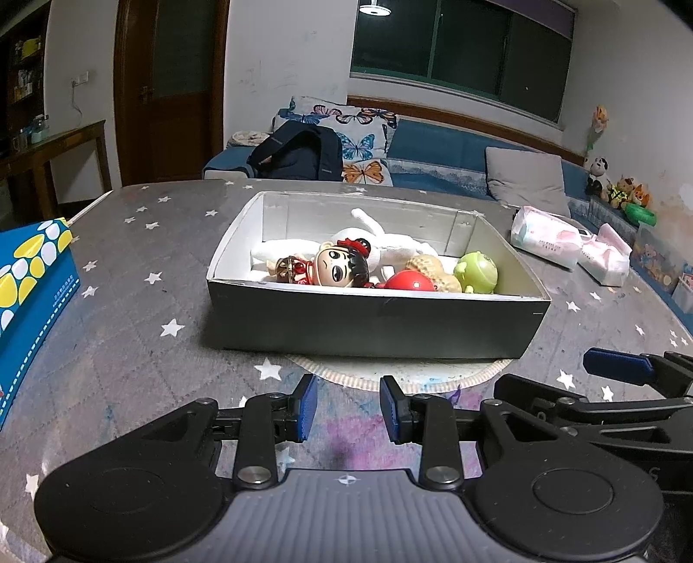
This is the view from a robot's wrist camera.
Input: Give me the depth of pixel x=248, y=106. Roughly is fine. Tell me briefly.
Output: Approximately 1.6m.
Input: Give me the depth of pixel x=305, y=325. Roughly is fine. Tell me briefly.
Output: Approximately 0.2m.
Input: Give me the depth of pixel x=124, y=409. Roughly is fine. Tell me briefly.
Output: Approximately 0.2m.
